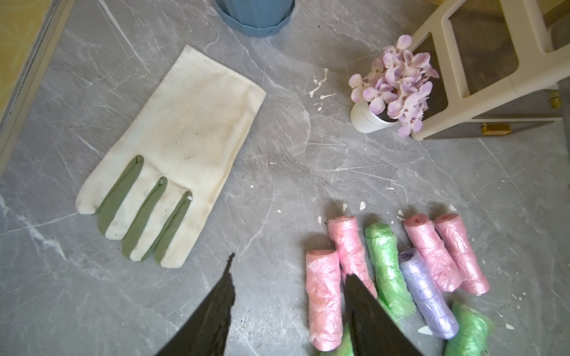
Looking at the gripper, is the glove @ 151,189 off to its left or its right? left
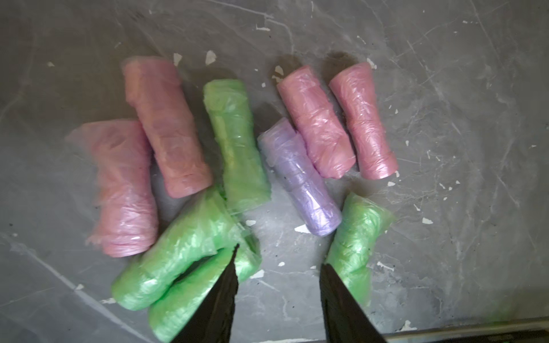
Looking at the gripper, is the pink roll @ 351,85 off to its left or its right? right
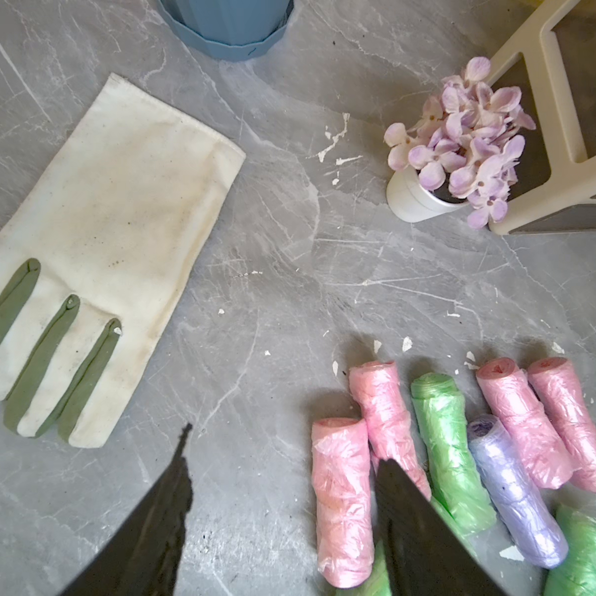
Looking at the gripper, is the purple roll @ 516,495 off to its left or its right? right
